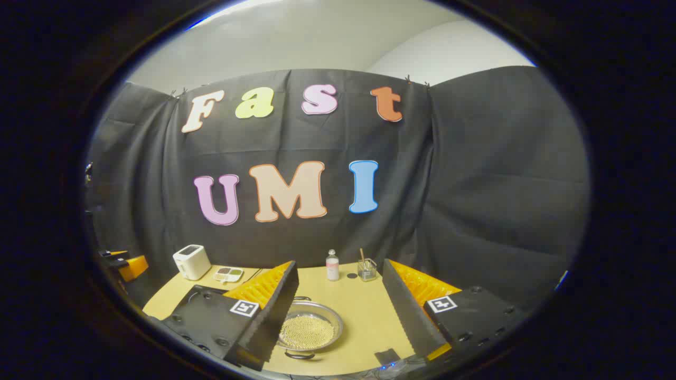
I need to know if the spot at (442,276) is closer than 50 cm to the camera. no
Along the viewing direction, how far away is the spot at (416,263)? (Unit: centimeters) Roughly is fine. 92 cm
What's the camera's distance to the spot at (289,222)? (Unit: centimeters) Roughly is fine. 81 cm
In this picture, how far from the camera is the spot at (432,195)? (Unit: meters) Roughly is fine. 0.87 m
